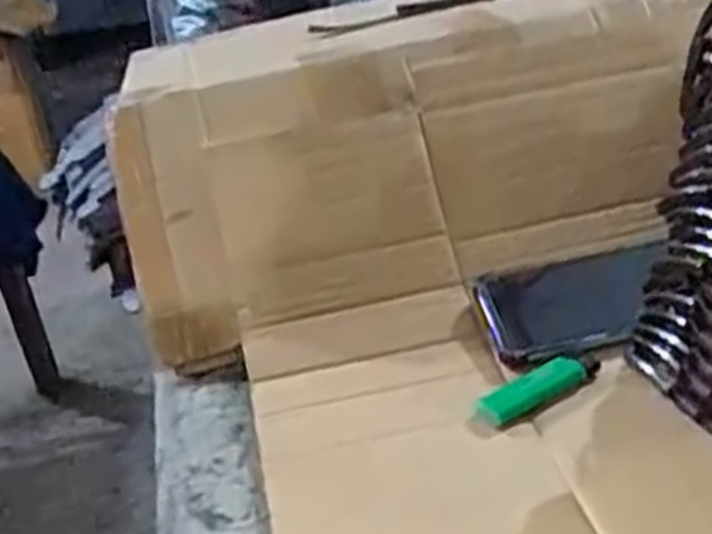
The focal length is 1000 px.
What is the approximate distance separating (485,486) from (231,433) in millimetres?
170

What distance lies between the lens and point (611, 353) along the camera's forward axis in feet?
1.972

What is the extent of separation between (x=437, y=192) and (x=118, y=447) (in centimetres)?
157.9

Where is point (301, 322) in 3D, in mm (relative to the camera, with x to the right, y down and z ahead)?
(-36, 37, 676)

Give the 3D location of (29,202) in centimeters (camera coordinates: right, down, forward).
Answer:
(-74.6, -14.8, 237.7)

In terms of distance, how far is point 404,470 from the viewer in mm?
540

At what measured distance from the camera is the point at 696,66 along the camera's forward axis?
510mm

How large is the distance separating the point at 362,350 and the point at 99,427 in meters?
1.661

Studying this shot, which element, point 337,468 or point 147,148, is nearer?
point 337,468

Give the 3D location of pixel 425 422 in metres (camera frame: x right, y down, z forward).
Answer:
(0.040, 0.089, 0.577)

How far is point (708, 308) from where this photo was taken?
52.5 centimetres

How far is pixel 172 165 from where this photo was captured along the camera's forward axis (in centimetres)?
76.2

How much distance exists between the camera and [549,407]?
57.0 centimetres

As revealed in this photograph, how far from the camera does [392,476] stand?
53.6cm

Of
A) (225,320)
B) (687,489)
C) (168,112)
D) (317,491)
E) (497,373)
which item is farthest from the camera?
(168,112)

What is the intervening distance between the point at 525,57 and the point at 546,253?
0.156 metres

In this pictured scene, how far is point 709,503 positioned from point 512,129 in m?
0.330

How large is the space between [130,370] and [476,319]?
2.147 meters

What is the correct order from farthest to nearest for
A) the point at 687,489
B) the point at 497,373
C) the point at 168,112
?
the point at 168,112
the point at 497,373
the point at 687,489

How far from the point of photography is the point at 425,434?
0.567 m

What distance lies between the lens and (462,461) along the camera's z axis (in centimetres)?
54.1

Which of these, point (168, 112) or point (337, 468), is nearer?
point (337, 468)
